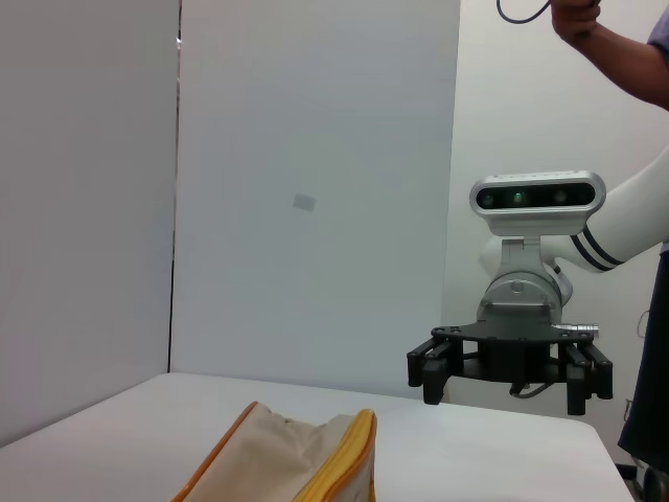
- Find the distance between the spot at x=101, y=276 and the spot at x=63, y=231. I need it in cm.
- ~9.4 centimetres
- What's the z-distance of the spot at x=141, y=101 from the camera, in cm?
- Somewhere near 84.5 centimetres.
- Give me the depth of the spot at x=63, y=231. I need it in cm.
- That's 71.6 centimetres.
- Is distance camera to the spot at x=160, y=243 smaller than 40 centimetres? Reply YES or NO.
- NO
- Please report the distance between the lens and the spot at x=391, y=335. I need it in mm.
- About 915 millimetres.
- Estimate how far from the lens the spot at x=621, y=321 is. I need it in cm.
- Depth: 162.5 centimetres.
